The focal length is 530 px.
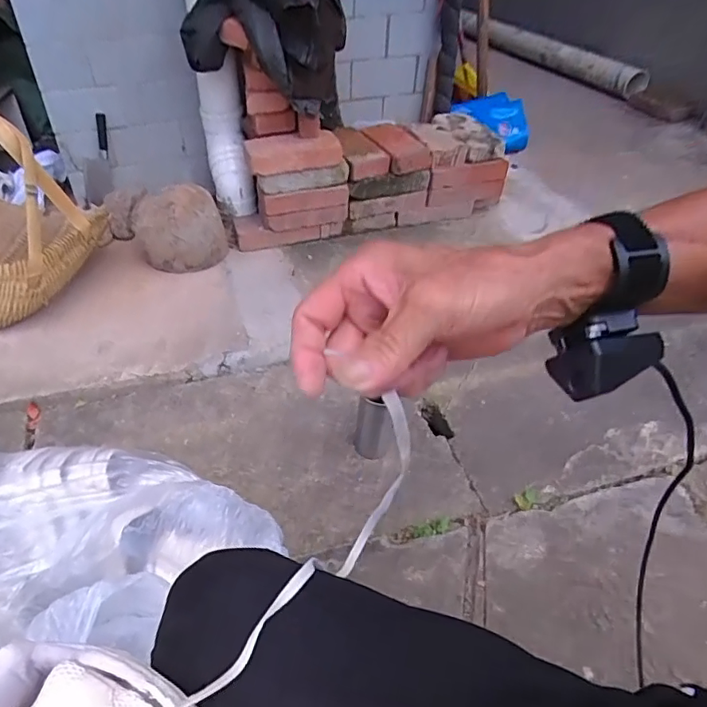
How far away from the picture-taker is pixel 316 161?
144.4 cm

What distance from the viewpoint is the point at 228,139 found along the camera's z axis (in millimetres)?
1511

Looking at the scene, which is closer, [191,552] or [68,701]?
[68,701]

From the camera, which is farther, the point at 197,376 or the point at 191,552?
the point at 197,376

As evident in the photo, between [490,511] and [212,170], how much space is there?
1.246 m

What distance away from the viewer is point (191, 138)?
1568 mm

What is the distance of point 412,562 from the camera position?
2.772 ft

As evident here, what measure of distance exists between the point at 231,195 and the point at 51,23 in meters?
0.596

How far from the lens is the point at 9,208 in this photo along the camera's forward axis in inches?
54.62

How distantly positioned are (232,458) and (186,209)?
2.288 feet

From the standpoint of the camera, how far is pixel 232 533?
64.6 cm

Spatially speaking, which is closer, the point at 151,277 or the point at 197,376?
the point at 197,376

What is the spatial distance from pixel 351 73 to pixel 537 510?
55.57 inches

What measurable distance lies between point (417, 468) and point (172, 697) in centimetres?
76.5

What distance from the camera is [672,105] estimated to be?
7.920 ft

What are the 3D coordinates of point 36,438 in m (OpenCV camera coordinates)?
(-0.653, 0.174, 1.022)

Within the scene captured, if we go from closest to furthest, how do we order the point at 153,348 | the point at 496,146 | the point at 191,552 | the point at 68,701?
1. the point at 68,701
2. the point at 191,552
3. the point at 153,348
4. the point at 496,146

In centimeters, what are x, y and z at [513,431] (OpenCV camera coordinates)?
(32.1, 16.2, 110.2)

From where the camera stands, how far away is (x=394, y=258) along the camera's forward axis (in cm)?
27.6

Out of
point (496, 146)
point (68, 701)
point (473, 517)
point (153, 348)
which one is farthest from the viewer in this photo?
point (496, 146)

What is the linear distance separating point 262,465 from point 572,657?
1.912 ft

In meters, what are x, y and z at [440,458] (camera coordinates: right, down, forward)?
(0.167, 0.208, 1.045)

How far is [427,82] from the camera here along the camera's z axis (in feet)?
5.850
